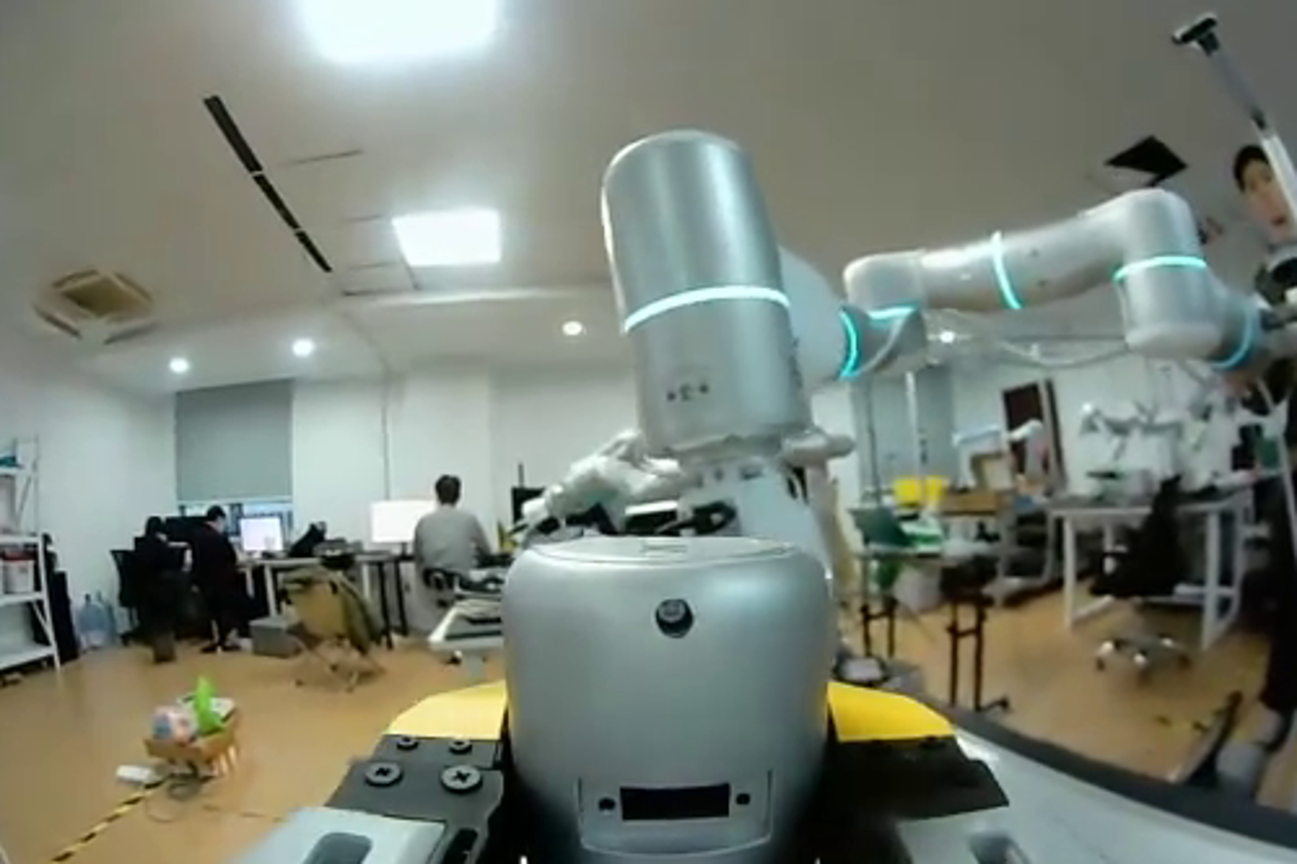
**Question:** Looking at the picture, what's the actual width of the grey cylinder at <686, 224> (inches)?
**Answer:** It's about 3.5 in across.

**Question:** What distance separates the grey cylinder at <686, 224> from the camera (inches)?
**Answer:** 10.7 in or so.

